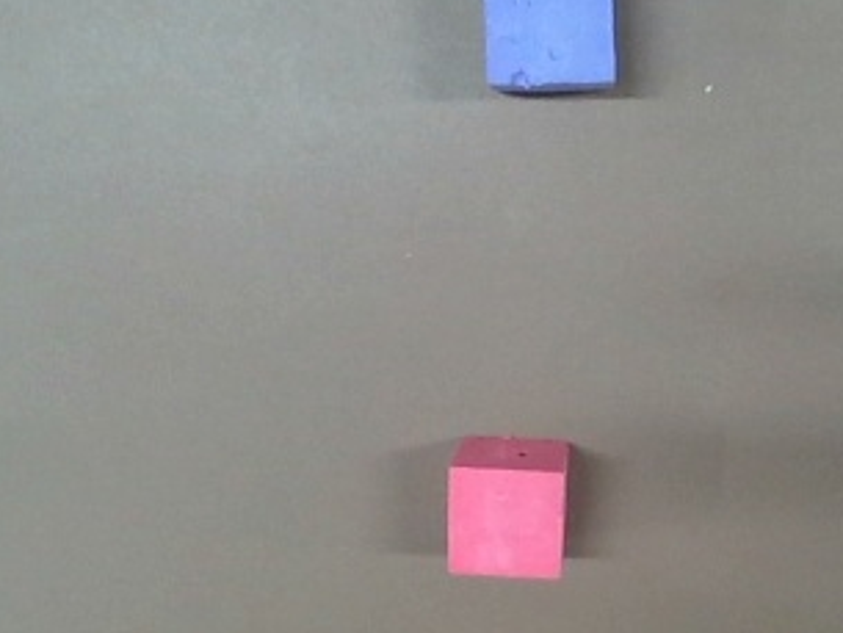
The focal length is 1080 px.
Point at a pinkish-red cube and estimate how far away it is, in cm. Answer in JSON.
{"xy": [507, 482], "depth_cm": 55.6}
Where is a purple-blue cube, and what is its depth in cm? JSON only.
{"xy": [548, 4], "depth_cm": 50.5}
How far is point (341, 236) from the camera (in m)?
0.590
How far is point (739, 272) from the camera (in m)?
0.587
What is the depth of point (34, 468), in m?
0.625
